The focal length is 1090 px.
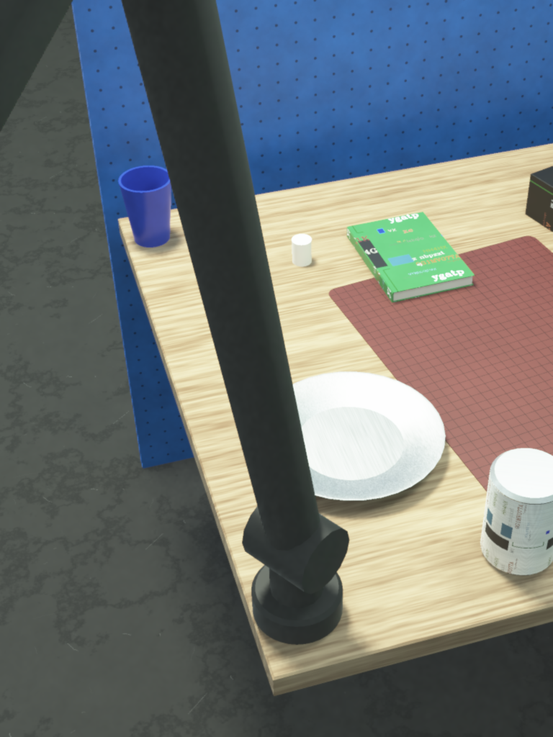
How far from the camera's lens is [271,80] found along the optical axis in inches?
65.48

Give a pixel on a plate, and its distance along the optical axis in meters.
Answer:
(366,435), 1.230 meters

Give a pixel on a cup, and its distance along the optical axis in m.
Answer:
(147,204), 1.495 m

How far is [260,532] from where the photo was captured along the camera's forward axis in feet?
3.186

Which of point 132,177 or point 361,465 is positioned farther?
point 132,177

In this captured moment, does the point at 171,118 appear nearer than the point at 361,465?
Yes

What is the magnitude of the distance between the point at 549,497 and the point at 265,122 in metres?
0.902

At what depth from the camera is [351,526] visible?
3.712 feet

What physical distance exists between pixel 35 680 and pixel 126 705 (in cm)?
15.7

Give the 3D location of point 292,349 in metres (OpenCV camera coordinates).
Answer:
(0.020, -0.024, 1.362)

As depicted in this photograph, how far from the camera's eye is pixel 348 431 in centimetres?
123.5

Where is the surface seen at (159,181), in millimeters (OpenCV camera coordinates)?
(-166, -266, 1542)

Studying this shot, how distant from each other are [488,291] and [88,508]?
0.918 m

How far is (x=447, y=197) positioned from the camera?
1.633 metres

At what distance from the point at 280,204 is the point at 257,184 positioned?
153 millimetres

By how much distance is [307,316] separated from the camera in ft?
4.639

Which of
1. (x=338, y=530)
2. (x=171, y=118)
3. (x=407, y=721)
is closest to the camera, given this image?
(x=171, y=118)

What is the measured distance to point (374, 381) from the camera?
50.43 inches

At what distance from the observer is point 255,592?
1024 mm
